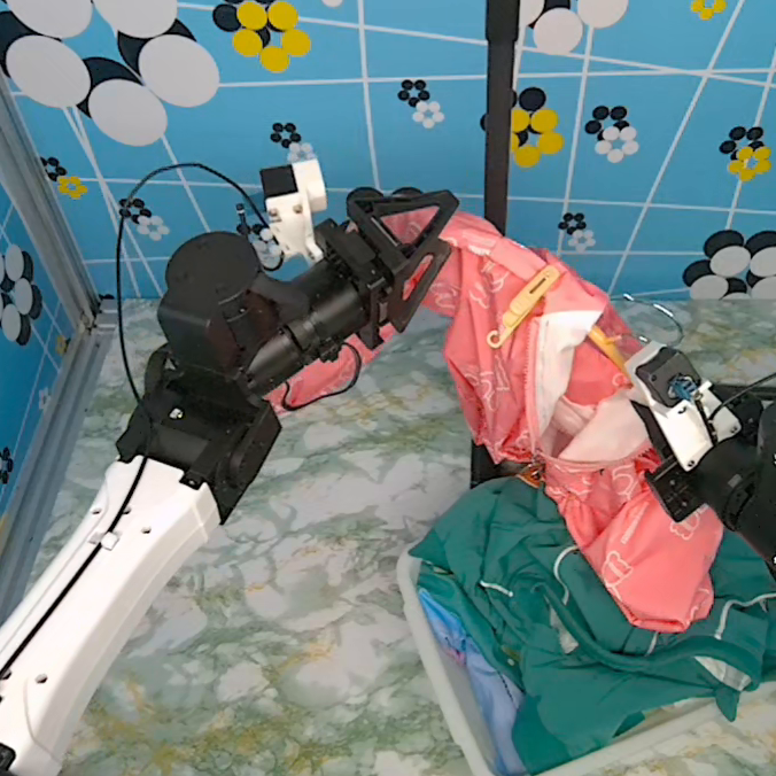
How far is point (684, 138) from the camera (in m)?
1.066
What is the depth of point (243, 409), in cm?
54.4
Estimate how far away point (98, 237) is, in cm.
118.4
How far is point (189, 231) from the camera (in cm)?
117.6
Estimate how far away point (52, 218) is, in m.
1.124
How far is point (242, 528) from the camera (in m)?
1.008
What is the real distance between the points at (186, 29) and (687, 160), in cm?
62.7
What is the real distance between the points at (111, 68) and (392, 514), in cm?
61.8
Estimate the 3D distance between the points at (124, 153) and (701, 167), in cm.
74.1
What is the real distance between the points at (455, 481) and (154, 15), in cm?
63.6
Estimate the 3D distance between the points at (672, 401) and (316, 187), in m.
0.301
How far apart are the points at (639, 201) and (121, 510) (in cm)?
84.8
